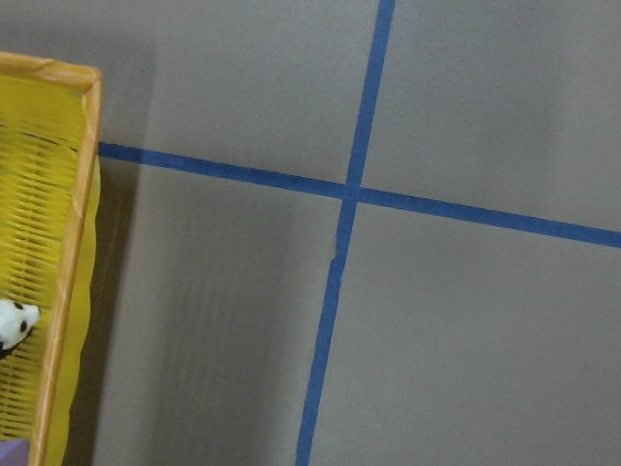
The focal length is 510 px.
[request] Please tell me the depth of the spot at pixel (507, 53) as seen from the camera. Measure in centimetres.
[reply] Roughly 33 centimetres.
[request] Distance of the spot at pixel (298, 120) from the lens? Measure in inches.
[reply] Maybe 13 inches.
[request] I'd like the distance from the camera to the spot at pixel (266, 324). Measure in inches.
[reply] Estimated at 14 inches.
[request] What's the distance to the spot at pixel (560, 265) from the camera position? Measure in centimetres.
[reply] The spot at pixel (560, 265) sits about 33 centimetres away.
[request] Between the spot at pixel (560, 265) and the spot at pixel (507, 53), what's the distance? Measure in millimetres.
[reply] About 142 millimetres apart.
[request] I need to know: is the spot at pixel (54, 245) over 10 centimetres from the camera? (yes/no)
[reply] yes
